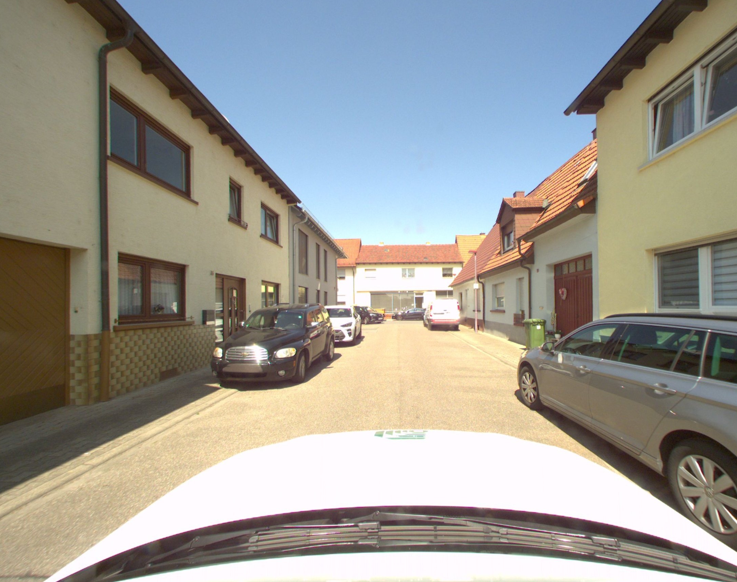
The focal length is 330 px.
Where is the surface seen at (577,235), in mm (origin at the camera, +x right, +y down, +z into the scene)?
(5617, -1478, 8428)

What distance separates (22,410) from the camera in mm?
5017

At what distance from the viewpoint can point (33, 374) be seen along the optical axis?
5144 mm

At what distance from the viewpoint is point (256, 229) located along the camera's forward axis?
12.1 m

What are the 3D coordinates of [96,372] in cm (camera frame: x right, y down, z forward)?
(-441, 134, 578)

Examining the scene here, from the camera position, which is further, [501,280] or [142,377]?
[501,280]

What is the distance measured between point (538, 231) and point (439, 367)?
18.1 feet

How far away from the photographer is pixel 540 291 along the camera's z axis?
10756mm

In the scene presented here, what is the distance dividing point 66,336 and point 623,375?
758 centimetres

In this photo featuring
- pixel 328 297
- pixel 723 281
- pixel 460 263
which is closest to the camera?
pixel 723 281

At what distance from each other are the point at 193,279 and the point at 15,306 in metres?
3.55

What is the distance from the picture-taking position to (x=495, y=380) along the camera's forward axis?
21.3 feet

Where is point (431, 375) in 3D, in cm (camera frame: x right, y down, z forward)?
(138, 181, 695)

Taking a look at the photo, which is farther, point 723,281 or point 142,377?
point 142,377

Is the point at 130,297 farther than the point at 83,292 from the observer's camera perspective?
Yes

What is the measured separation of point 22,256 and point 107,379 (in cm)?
210

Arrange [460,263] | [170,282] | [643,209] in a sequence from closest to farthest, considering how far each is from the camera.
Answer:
[643,209]
[170,282]
[460,263]

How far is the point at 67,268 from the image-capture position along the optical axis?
18.6 ft

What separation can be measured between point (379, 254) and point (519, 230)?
89.3 feet

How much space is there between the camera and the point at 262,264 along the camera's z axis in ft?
41.0

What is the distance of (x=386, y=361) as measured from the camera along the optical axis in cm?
886

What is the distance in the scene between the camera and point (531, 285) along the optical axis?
37.7ft

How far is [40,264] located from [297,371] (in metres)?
4.15
